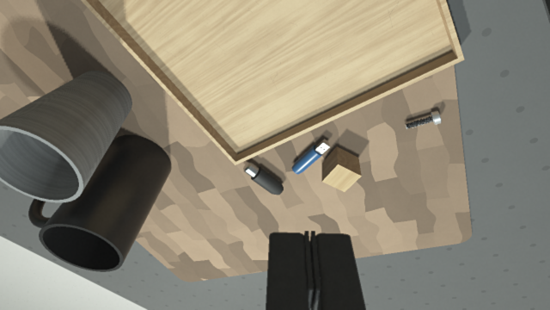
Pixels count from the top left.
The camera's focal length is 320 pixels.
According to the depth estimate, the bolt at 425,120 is 27.2 cm from the camera.
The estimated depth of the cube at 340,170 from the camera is 29.3 cm.
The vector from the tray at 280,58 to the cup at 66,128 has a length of 16.4 cm.
